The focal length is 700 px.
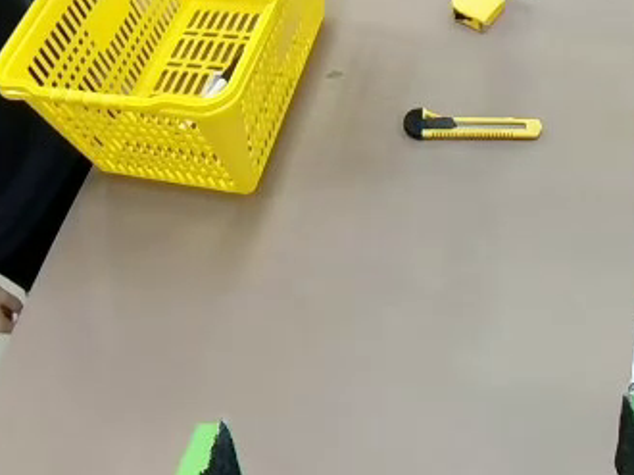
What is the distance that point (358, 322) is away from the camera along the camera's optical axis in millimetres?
630

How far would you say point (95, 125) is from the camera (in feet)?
2.00

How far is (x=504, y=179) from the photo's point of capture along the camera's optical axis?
2.227ft

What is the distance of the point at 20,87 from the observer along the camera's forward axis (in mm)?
578

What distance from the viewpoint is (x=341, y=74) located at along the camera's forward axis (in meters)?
0.78

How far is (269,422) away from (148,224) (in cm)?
25.1

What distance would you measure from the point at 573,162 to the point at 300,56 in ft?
1.03

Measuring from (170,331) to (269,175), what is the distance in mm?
193

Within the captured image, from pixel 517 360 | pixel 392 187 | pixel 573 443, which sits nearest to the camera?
pixel 573 443

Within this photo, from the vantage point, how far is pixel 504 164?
687 mm

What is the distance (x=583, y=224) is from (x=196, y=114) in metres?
0.38

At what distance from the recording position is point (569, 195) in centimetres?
65.9

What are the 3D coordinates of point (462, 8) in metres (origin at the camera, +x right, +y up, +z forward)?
(0.168, 0.270, 0.777)

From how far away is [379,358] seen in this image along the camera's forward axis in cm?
61.0

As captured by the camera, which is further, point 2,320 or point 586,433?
point 2,320

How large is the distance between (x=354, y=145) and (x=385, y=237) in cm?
11.6

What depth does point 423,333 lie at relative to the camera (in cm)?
61.5

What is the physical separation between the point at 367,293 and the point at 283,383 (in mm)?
114

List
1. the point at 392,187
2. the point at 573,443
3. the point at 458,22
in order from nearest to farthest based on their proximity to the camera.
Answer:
the point at 573,443, the point at 392,187, the point at 458,22

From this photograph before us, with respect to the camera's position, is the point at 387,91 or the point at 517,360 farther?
the point at 387,91

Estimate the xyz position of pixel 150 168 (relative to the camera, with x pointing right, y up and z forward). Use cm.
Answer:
(-16.6, 6.8, 67.9)

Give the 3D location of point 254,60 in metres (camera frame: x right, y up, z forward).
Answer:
(-0.053, 0.145, 0.561)

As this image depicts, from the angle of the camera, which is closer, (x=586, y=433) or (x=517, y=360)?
(x=586, y=433)
